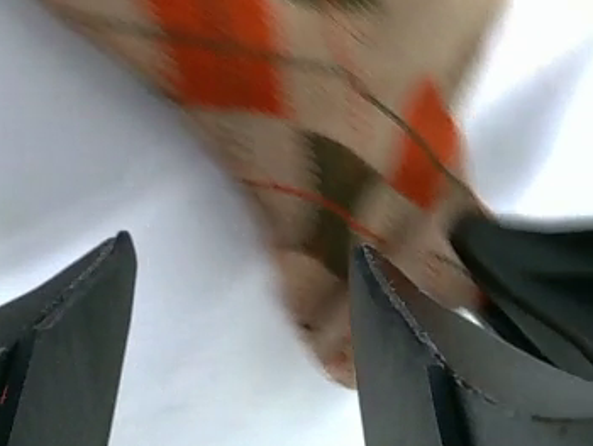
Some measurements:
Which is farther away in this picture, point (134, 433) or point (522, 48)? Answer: Point (522, 48).
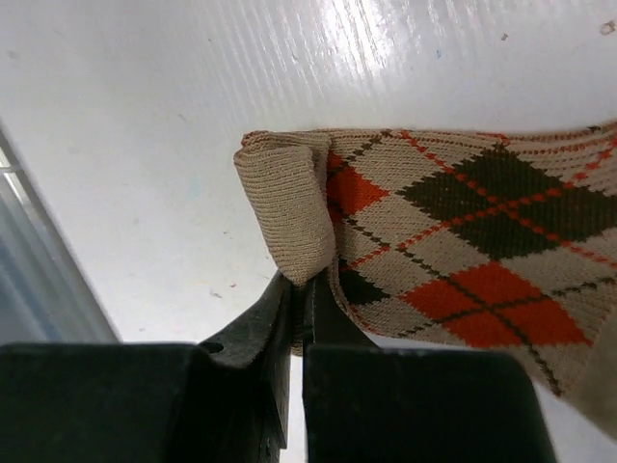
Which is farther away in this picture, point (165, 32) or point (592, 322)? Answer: Point (165, 32).
